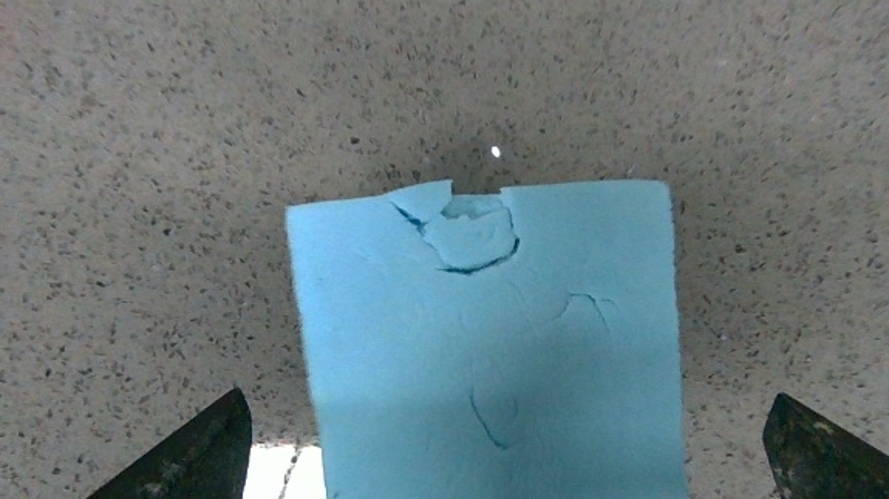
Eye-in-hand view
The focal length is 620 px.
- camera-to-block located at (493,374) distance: 9 cm
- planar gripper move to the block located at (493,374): left: 0 cm, up: 1 cm
